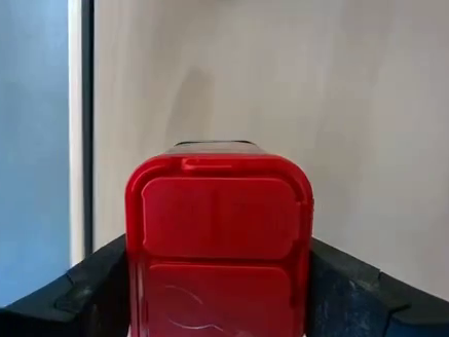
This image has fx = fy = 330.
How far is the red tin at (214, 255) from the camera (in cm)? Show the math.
True span: about 4.4 cm
Edge pixels: (126, 255), (308, 255)
Span in pixels = 308 - 126 = 182 px
Distance from the camera = focal length * true span / span in pixels = 330 * 4.4 / 182 = 8.0 cm
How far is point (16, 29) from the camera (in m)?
1.070
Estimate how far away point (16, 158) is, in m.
1.174
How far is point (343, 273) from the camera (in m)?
0.072
